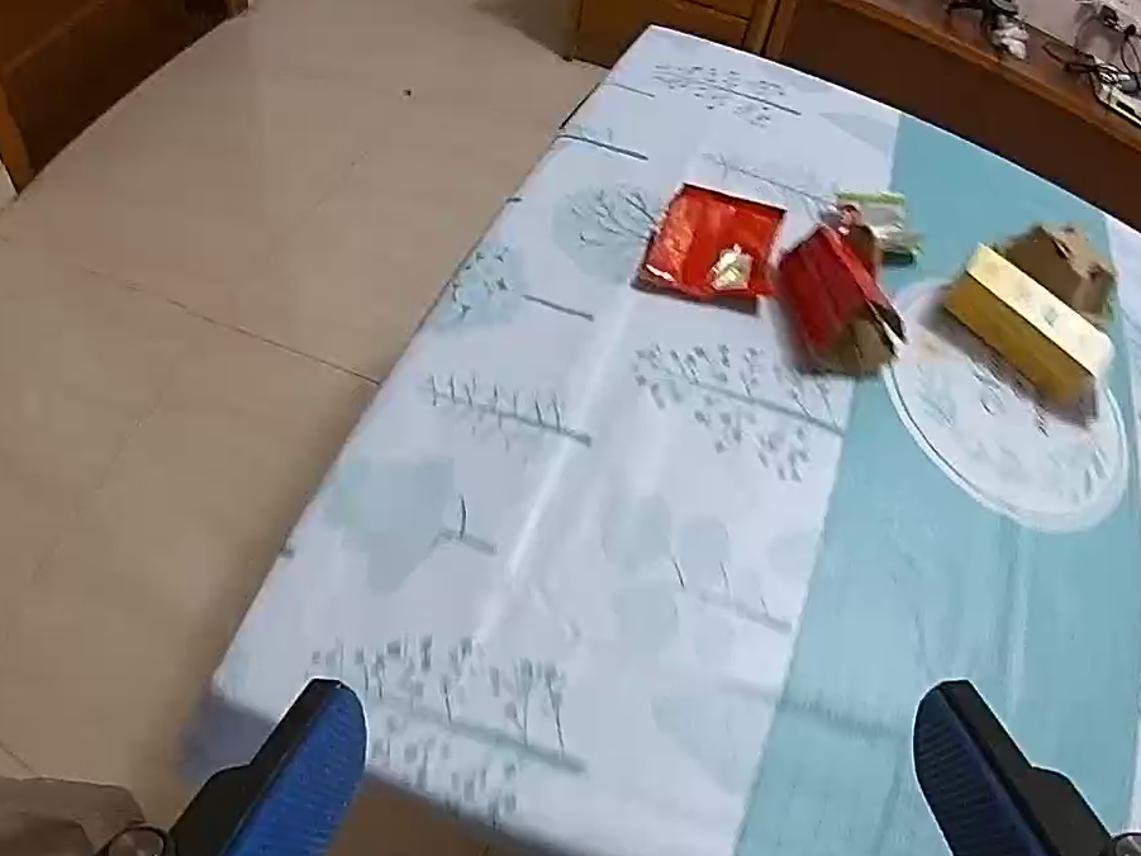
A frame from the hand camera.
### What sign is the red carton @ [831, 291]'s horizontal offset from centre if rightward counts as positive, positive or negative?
positive

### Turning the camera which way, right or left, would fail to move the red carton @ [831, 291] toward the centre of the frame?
left

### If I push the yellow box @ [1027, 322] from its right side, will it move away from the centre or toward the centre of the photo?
toward the centre

